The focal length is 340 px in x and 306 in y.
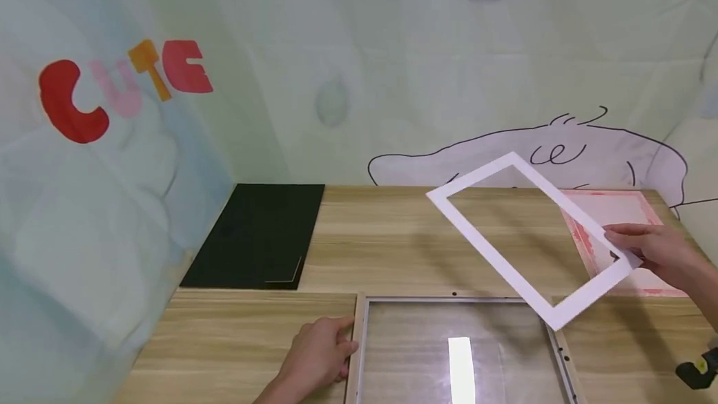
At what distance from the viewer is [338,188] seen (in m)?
0.782

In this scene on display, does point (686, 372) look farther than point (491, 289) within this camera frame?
No

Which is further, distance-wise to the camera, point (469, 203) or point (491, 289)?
point (469, 203)

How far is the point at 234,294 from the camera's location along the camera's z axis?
606mm

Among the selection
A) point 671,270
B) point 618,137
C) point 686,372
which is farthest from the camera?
point 618,137

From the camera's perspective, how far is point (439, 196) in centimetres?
56.1

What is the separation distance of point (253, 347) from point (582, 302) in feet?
1.613

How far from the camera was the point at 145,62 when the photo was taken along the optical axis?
552 mm

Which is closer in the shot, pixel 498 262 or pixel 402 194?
pixel 498 262

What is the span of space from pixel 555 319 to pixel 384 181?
0.468 meters

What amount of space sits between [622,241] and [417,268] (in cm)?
33.6

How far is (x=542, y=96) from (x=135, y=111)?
0.665 metres

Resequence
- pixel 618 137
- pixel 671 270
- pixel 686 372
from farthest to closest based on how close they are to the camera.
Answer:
pixel 618 137, pixel 671 270, pixel 686 372

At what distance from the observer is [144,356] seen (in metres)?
0.553

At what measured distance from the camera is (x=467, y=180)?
580mm

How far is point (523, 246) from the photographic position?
643 millimetres

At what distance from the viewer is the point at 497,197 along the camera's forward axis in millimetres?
751

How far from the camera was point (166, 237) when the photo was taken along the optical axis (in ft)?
1.984

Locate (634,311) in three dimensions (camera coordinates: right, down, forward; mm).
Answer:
(470, 208, 523)

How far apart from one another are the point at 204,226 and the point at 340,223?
25.8 centimetres

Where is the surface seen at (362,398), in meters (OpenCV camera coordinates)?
(0.006, 0.296, 0.459)

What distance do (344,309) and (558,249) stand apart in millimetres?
433

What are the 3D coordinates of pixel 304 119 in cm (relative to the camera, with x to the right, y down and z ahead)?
(-10.3, -17.8, 67.6)
